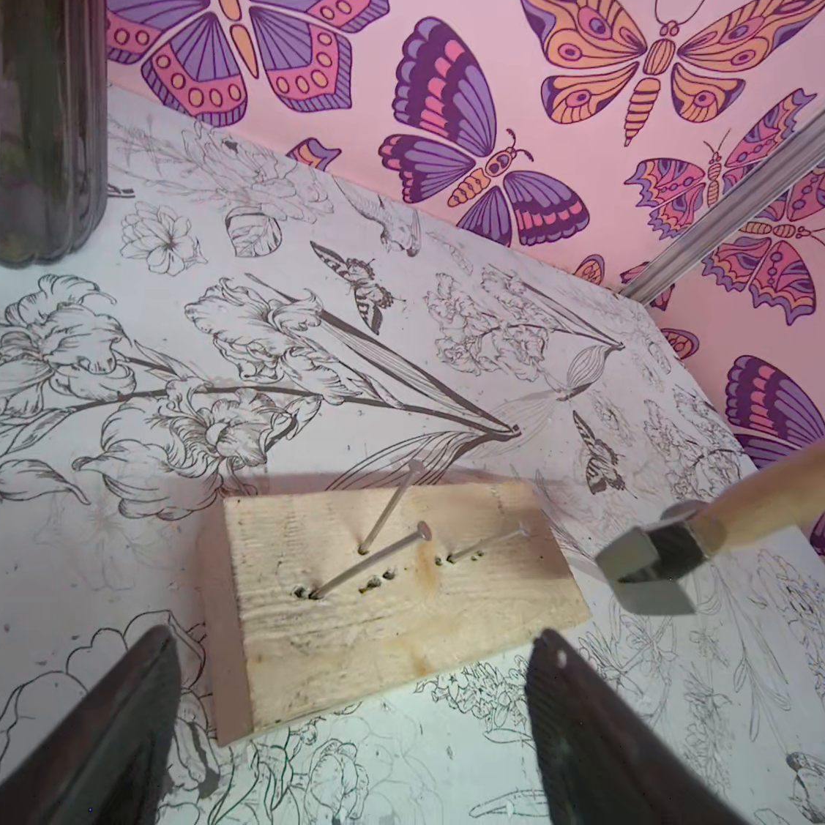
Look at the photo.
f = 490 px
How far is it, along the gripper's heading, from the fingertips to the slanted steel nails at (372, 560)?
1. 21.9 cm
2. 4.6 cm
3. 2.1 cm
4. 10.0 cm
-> 4. 10.0 cm
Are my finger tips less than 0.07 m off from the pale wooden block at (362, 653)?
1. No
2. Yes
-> 1. No
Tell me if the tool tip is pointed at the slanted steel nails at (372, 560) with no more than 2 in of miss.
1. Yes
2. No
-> 2. No
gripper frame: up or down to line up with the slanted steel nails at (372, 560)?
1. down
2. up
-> 1. down
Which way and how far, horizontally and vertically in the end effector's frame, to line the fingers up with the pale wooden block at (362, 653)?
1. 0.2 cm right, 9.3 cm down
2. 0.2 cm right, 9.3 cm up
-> 1. 0.2 cm right, 9.3 cm down
